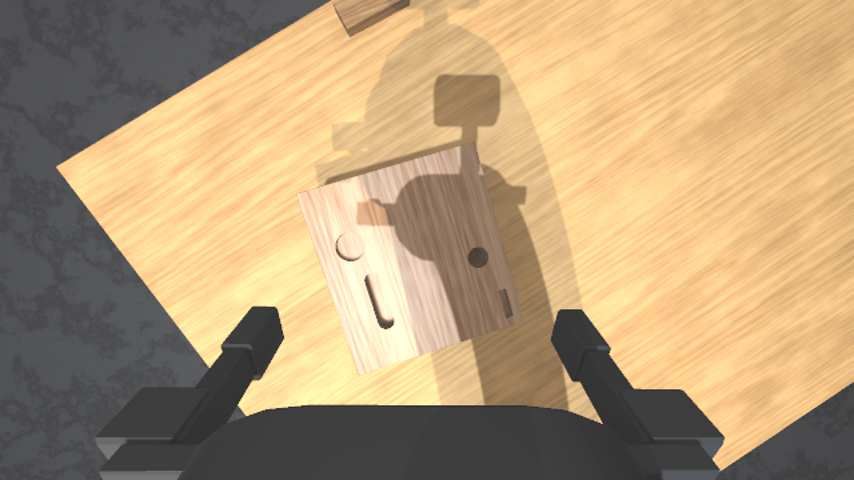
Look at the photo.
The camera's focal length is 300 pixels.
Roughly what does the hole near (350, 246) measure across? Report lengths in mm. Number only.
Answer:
26
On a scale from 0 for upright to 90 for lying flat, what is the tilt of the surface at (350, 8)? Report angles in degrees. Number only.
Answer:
90
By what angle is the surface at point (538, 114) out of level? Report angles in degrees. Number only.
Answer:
0
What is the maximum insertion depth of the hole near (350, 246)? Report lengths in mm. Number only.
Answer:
6
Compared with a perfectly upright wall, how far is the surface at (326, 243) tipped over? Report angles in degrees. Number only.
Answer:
90
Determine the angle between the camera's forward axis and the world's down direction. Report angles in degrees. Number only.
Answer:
6
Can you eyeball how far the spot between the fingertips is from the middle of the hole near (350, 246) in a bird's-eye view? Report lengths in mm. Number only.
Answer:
53
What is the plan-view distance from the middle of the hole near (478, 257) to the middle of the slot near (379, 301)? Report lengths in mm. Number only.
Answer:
96
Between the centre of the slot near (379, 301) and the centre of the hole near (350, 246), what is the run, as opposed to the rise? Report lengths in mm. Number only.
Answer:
54
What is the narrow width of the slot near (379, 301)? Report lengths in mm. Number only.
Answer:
14
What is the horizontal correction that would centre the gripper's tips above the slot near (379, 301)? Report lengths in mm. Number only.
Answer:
44
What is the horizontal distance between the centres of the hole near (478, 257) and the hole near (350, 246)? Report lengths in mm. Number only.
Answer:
113
